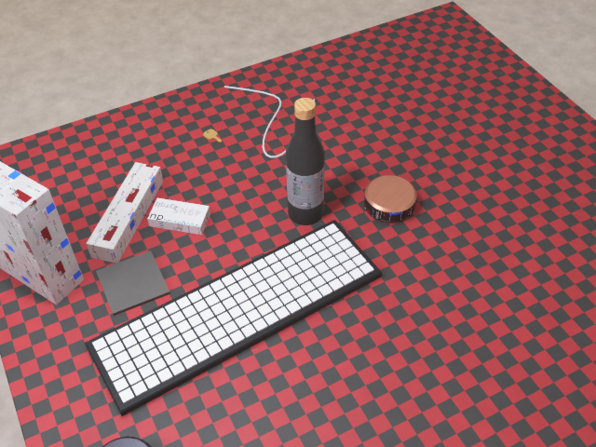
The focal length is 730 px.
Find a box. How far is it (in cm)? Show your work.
Pixel: (125, 212)
Edges: (110, 203), (140, 221)
Size in the image = √((140 − 110)² + (221 − 203)²) = 35 px
True size ≈ 5.7 cm
Distance = focal length × true size / size in the image = 730 × 5.7 / 35 = 118.9 cm
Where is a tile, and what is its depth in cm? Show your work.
Pixel: (132, 282)
Edges: (104, 293), (160, 272)
Size in the image = √((160 − 104)² + (293 − 272)²) = 60 px
True size ≈ 8.9 cm
Distance = focal length × true size / size in the image = 730 × 8.9 / 60 = 108.3 cm
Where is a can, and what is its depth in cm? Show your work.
Pixel: (390, 199)
Edges: (364, 199), (415, 199)
Size in the image = 415 − 364 = 51 px
True size ≈ 8.3 cm
Distance = focal length × true size / size in the image = 730 × 8.3 / 51 = 118.8 cm
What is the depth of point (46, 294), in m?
1.101
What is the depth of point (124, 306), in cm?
109.4
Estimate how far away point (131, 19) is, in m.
3.049
